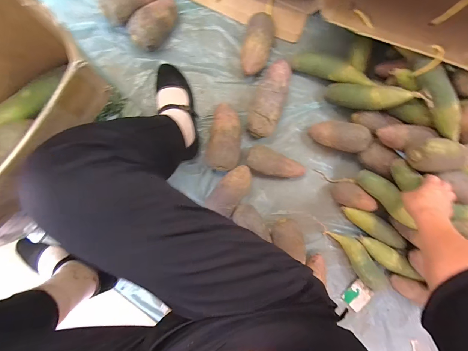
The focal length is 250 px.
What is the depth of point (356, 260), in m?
0.648
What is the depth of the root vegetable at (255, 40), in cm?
63.5
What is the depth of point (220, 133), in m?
0.574
